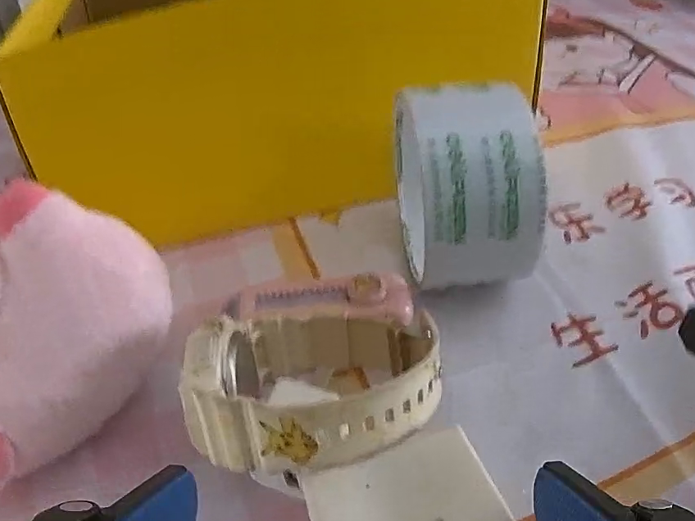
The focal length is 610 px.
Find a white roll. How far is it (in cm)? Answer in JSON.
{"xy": [472, 182], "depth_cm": 20.1}
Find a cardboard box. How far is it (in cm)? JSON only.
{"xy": [208, 82], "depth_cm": 22.7}
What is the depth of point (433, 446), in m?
0.180
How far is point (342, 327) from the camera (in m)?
0.224
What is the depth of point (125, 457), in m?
0.211
